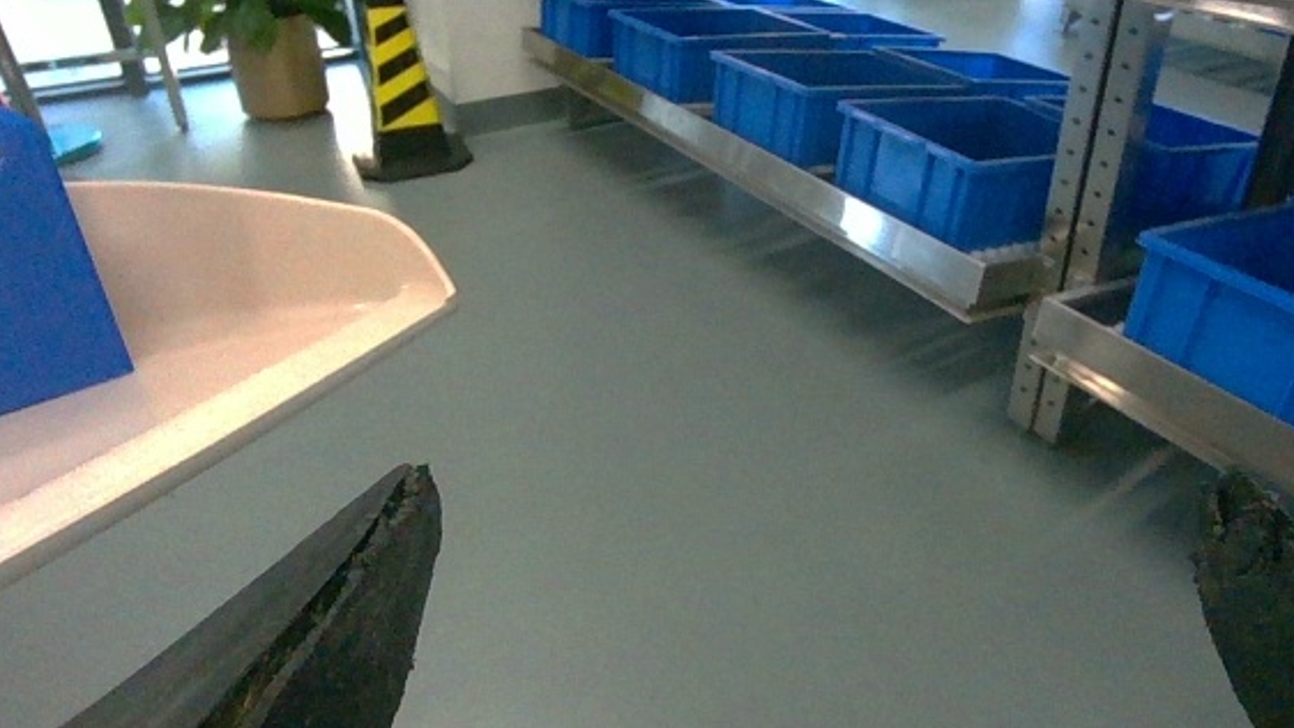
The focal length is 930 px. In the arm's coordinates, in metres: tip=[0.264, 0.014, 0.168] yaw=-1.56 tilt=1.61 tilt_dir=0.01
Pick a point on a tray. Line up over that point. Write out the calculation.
Tray: at (252, 309)
Spot straight below the gripper: below the image
Gap right in the image ≈ -0.163 m
Gap up in the image ≈ 0.177 m
Image right, in the arm's axes = (cos(yaw), sin(yaw)) = (cos(-1.56), sin(-1.56)) = (0.011, -1.000)
Image up, in the arm's axes = (-sin(yaw), cos(yaw)) = (1.000, 0.011)
Move = gap right * image right + gap up * image up = -0.163 * (0.011, -1.000) + 0.177 * (1.000, 0.011) = (0.175, 0.165) m
Goal = tip + move = (0.264, 0.014) + (0.175, 0.165) = (0.439, 0.179) m
Length of the move = sqrt(0.175^2 + 0.165^2) = 0.241 m
Lined up before the move (within 0.02 m)? 0.241 >= 0.02, so no
